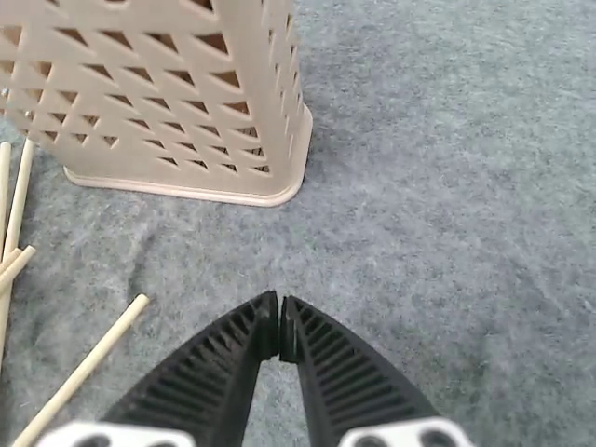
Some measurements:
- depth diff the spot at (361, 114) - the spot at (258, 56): 0.106 m.
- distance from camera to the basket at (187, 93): 0.171 m.
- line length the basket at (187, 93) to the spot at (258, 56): 0.035 m.
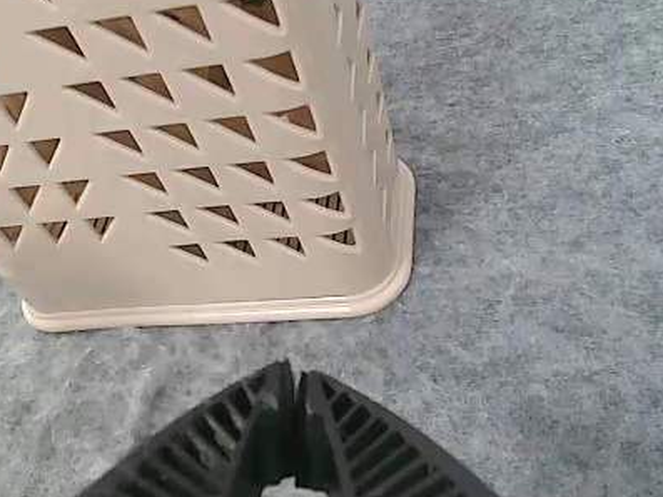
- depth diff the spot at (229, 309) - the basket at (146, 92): 0.066 m.
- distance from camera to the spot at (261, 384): 0.124 m.
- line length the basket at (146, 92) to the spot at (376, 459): 0.115 m.
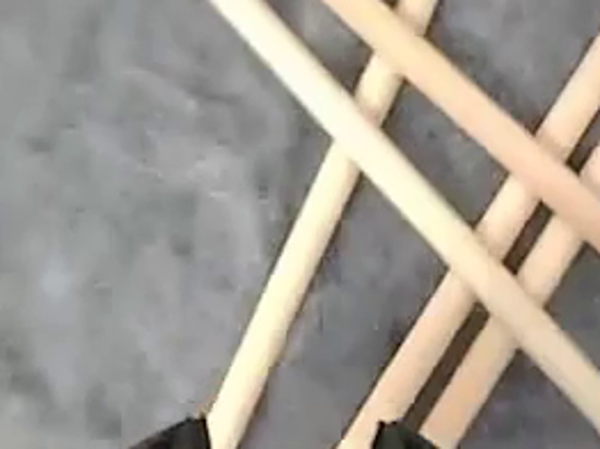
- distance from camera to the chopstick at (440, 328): 0.150 m.
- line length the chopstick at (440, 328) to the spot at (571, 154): 0.032 m.
